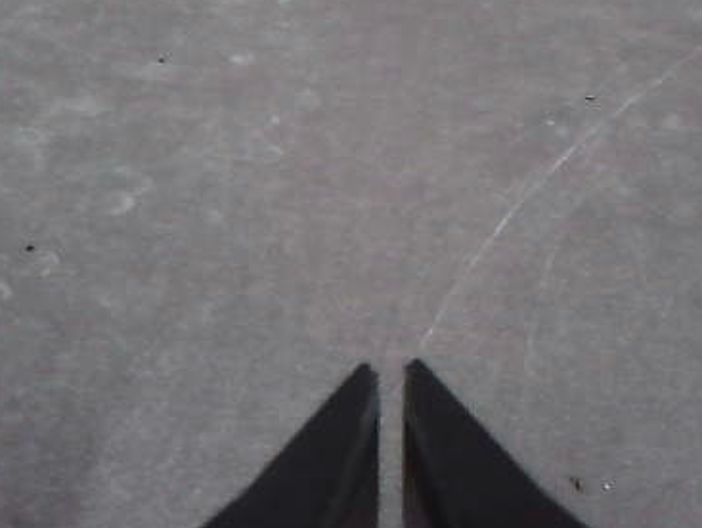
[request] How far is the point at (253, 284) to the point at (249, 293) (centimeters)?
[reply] 0.5
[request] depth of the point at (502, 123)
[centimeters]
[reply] 42.3
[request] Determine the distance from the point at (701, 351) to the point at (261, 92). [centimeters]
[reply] 23.6
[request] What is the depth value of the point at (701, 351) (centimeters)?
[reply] 30.8
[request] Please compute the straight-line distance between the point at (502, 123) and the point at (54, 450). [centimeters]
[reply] 26.2
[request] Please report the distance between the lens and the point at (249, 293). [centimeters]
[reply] 31.1
